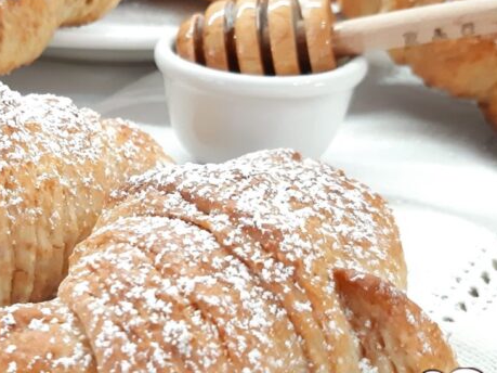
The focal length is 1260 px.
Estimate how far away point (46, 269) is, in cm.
34.5
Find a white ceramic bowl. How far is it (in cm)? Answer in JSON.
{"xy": [254, 107], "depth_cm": 40.7}
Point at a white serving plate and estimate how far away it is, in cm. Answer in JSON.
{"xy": [65, 43], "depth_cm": 48.9}
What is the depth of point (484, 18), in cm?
39.4
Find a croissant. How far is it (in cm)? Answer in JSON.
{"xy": [225, 281], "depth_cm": 29.4}
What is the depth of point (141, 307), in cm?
28.9
